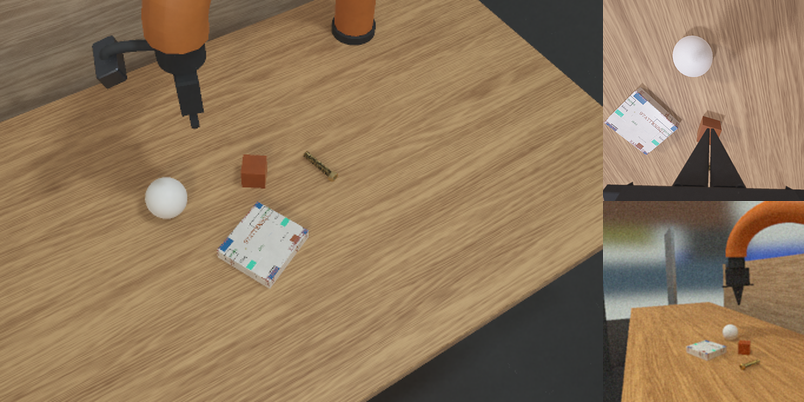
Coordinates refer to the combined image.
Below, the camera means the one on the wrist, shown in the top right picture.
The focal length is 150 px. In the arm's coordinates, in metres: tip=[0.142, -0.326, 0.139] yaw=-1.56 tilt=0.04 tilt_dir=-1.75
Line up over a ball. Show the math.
Ball: pixel (692, 56)
Going straight down, the gripper lands at: (707, 89)
Error right in the picture ≈ -0.023 m
Error up in the picture ≈ 0.069 m
Picture right, in the arm's axes = (cos(yaw), sin(yaw)) = (cos(-1.56), sin(-1.56)) = (0.011, -1.000)
Picture up, in the arm's axes = (-sin(yaw), cos(yaw)) = (1.000, 0.011)
Move = error right · picture right + error up · picture up = -0.023 · (0.011, -1.000) + 0.069 · (1.000, 0.011) = (0.069, 0.024) m
Goal = tip + move = (0.142, -0.326) + (0.069, 0.024) = (0.211, -0.302) m
Distance to move = √(0.069² + 0.024²) = 0.073 m
Lined up before the move (within 0.02 m)? 0.073 ≥ 0.02, so no
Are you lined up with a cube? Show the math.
Cube: pixel (708, 124)
Going straight down, the gripper lands at: (707, 89)
Error right in the picture ≈ 0.002 m
Error up in the picture ≈ -0.063 m
Picture right, in the arm's axes = (cos(yaw), sin(yaw)) = (cos(-1.56), sin(-1.56)) = (0.011, -1.000)
Picture up, in the arm's axes = (-sin(yaw), cos(yaw)) = (1.000, 0.011)
Move = error right · picture right + error up · picture up = 0.002 · (0.011, -1.000) + (-0.063) · (1.000, 0.011) = (-0.063, -0.003) m
Goal = tip + move = (0.142, -0.326) + (-0.063, -0.003) = (0.079, -0.329) m
Distance to move = √((-0.063)² + (-0.003)²) = 0.063 m
Lined up (within 0.02 m)? 0.063 ≥ 0.02, so no
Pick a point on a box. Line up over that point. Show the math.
Box: pixel (642, 121)
Going straight down, the gripper lands at: (707, 89)
Error right in the picture ≈ -0.130 m
Error up in the picture ≈ -0.061 m
Picture right, in the arm's axes = (cos(yaw), sin(yaw)) = (cos(-1.56), sin(-1.56)) = (0.011, -1.000)
Picture up, in the arm's axes = (-sin(yaw), cos(yaw)) = (1.000, 0.011)
Move = error right · picture right + error up · picture up = -0.130 · (0.011, -1.000) + (-0.061) · (1.000, 0.011) = (-0.062, 0.129) m
Goal = tip + move = (0.142, -0.326) + (-0.062, 0.129) = (0.080, -0.197) m
Distance to move = √((-0.062)² + 0.129²) = 0.143 m
Lined up before the move (within 0.02 m)? 0.143 ≥ 0.02, so no
